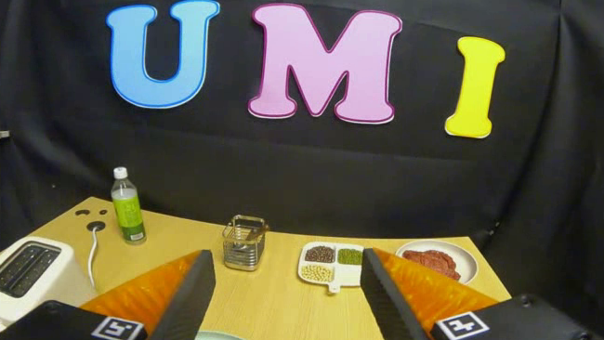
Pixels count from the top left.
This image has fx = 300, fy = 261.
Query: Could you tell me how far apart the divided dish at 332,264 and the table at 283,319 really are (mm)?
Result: About 191 mm.
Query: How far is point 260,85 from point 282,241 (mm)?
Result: Looks like 459 mm.
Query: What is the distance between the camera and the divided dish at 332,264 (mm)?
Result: I'd estimate 648 mm.
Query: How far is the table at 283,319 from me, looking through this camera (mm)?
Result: Approximately 504 mm.
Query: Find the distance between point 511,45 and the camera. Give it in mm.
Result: It's about 655 mm away.
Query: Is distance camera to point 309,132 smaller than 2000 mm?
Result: Yes.
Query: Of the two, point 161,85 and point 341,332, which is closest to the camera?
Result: Closer: point 341,332
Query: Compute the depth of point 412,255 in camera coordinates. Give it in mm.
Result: I'd say 656 mm.
